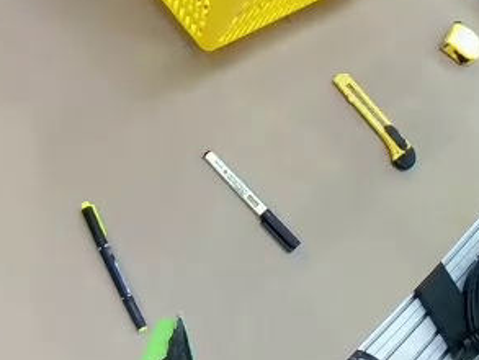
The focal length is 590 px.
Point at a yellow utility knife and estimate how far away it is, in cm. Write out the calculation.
Pixel: (402, 156)
Opposite edges: (343, 74), (409, 165)
Size in pixels = sqrt((409 - 343)^2 + (165 - 74)^2) = 112 px
Actual size ≈ 14.0 cm
Depth = focal length * actual size / size in pixels = 590 * 14.0 / 112 = 73.8 cm
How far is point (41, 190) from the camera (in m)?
0.532
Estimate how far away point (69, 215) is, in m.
0.533
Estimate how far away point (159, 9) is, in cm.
68.7
